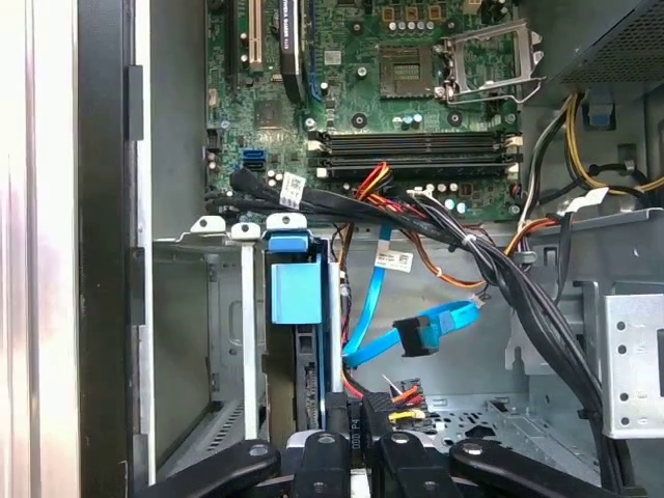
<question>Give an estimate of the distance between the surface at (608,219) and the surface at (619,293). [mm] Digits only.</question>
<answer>39</answer>
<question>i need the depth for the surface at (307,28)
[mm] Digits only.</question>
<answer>278</answer>
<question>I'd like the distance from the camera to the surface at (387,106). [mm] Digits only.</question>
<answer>325</answer>
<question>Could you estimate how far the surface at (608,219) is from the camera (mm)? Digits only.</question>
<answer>214</answer>
